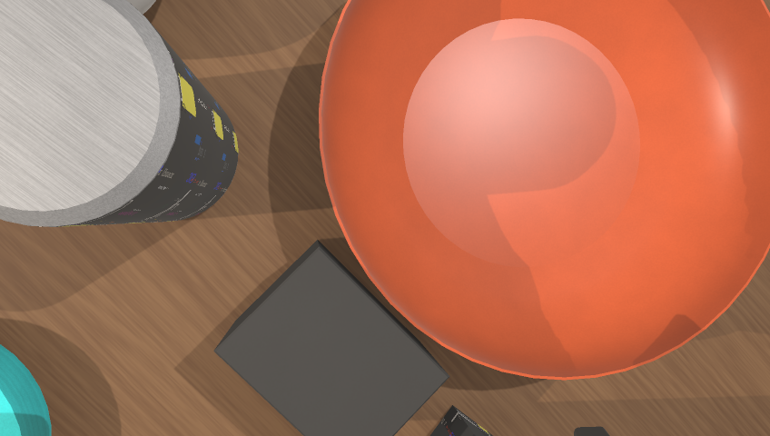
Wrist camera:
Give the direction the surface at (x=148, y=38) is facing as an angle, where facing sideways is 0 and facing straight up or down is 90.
approximately 46 deg
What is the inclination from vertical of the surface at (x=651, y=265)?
approximately 55 deg
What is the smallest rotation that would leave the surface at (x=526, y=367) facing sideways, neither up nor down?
approximately 6 deg
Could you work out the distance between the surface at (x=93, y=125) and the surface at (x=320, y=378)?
approximately 121 mm
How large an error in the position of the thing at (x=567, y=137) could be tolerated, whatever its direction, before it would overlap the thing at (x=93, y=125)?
approximately 38 mm
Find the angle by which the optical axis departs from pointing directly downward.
approximately 8 deg
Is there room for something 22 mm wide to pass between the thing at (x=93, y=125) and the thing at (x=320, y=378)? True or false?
true
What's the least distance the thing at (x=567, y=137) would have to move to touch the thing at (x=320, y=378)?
approximately 4 mm
